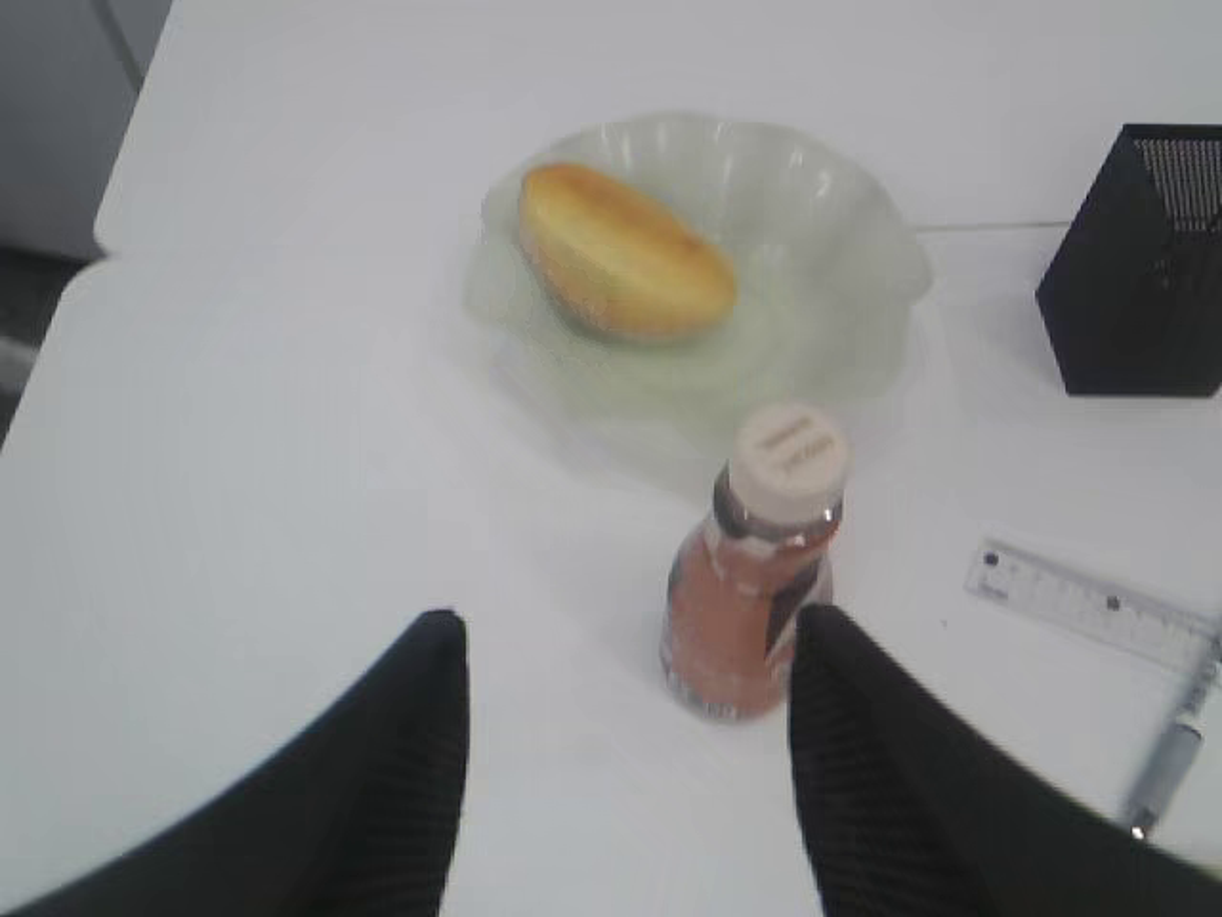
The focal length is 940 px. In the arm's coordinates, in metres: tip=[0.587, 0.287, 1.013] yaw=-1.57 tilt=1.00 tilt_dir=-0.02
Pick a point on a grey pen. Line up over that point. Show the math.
Grey pen: pixel (1180, 740)
Where the gripper would land: below the picture
Error right in the picture: about 0.222 m
Error up in the picture: about 0.073 m
Picture right, in the arm's axes = (cos(yaw), sin(yaw)) = (cos(-1.57), sin(-1.57)) = (0.001, -1.000)
Picture up, in the arm's axes = (-sin(yaw), cos(yaw)) = (1.000, 0.001)
Move = error right * picture right + error up * picture up = 0.222 * (0.001, -1.000) + 0.073 * (1.000, 0.001) = (0.073, -0.222) m
Goal = tip + move = (0.587, 0.287) + (0.073, -0.222) = (0.660, 0.065) m
Length of the move = sqrt(0.073^2 + (-0.222)^2) = 0.234 m
Lined up before moving (within 0.02 m)? 0.234 >= 0.02, so no
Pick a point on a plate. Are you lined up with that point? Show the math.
Plate: pixel (829, 262)
Where the gripper would land: below the picture
Error right in the picture: about 0.113 m
Error up in the picture: about 0.308 m
Picture right, in the arm's axes = (cos(yaw), sin(yaw)) = (cos(-1.57), sin(-1.57)) = (0.001, -1.000)
Picture up, in the arm's axes = (-sin(yaw), cos(yaw)) = (1.000, 0.001)
Move = error right * picture right + error up * picture up = 0.113 * (0.001, -1.000) + 0.308 * (1.000, 0.001) = (0.308, -0.113) m
Goal = tip + move = (0.587, 0.287) + (0.308, -0.113) = (0.895, 0.174) m
Length of the move = sqrt(0.308^2 + (-0.113)^2) = 0.328 m
Lined up (within 0.02 m)? 0.328 >= 0.02, so no
